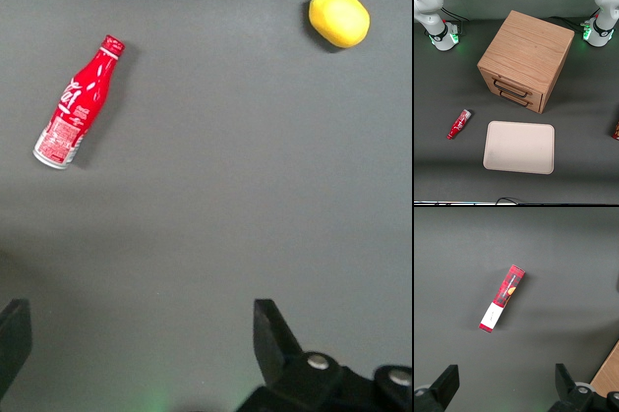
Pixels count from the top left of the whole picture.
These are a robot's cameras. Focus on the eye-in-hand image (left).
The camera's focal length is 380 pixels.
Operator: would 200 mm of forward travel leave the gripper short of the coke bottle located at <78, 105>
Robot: Yes
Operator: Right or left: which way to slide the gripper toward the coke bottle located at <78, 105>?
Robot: Left
